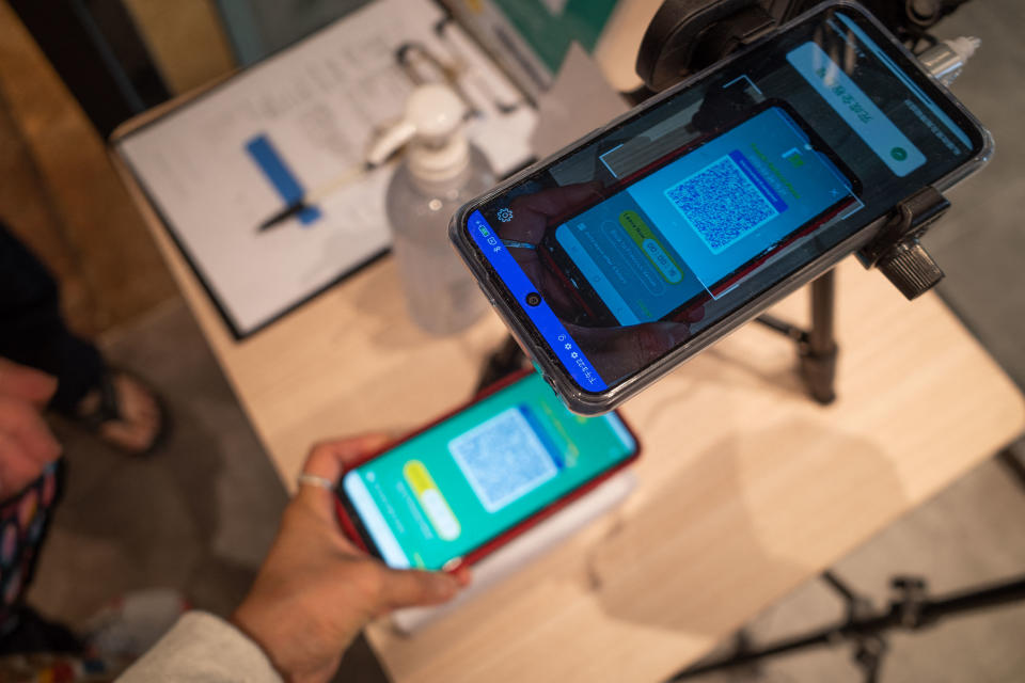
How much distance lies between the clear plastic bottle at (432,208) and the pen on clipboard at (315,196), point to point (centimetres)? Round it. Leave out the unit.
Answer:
13
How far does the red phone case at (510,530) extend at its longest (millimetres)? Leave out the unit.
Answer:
162
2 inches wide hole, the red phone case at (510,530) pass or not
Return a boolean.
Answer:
False
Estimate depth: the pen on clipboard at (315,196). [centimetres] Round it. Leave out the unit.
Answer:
55
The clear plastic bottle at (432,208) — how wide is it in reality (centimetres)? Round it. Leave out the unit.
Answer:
6
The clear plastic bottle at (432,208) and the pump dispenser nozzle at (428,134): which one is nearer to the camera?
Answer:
pump dispenser nozzle
